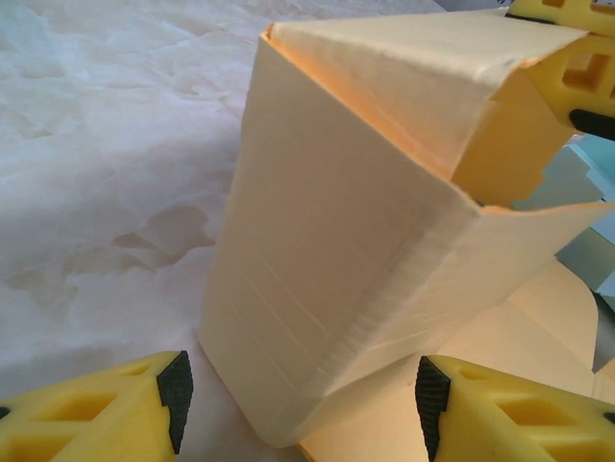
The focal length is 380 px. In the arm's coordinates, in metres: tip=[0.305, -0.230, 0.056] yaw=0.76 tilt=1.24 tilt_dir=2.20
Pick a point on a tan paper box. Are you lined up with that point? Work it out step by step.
Tan paper box: pixel (356, 257)
Spot straight below the gripper: (304, 372)
Gap right in the picture ~ -0.008 m (as if seen from straight overhead; perspective puts the point's pixel right of the landing spot)
Gap up in the picture ~ 0.002 m
Picture right, in the arm's axes = (cos(yaw), sin(yaw)) = (cos(0.76), sin(0.76)) = (0.725, 0.689)
Picture up, in the arm's axes = (-sin(yaw), cos(yaw)) = (-0.689, 0.725)
Move = gap right * picture right + gap up * picture up = -0.008 * (0.725, 0.689) + 0.002 * (-0.689, 0.725) = (-0.007, -0.004) m
Target = tip + move = (0.305, -0.230) + (-0.007, -0.004) = (0.298, -0.234) m
Length of the move = sqrt((-0.007)**2 + (-0.004)**2) = 0.008 m
Lined up (within 0.02 m)? 0.008 < 0.02, so yes
